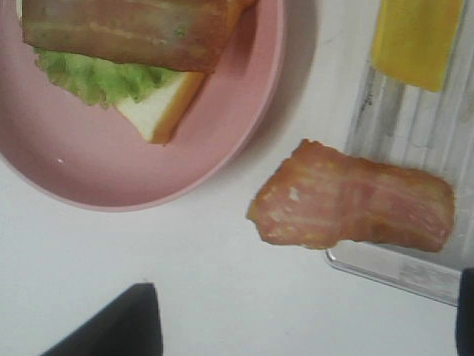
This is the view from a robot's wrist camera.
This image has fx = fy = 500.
Should the gripper translate right or left in the image frame to increase separation from the ham slice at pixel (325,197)?
=> left
In the frame, is the ham slice to the right or to the left of the bacon strip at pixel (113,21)?
=> right
To narrow the gap to the bacon strip, which vertical direction should the gripper move in the picture?
=> up
Toward the ham slice, does the bacon strip need to move up or down in the image?
=> down
